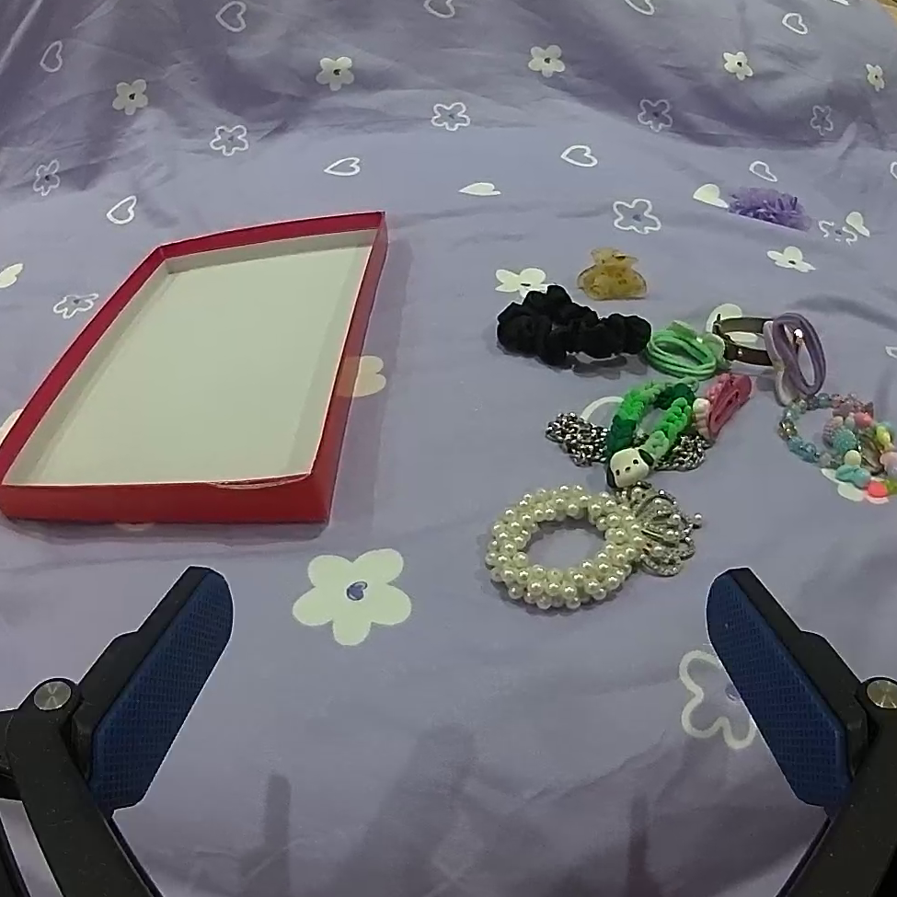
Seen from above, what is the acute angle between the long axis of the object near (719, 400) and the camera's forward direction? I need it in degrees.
44°

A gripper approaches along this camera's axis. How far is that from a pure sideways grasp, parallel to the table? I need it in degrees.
45°

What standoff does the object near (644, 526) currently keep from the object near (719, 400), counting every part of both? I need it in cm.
5.0 centimetres

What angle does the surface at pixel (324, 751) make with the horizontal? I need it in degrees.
0°

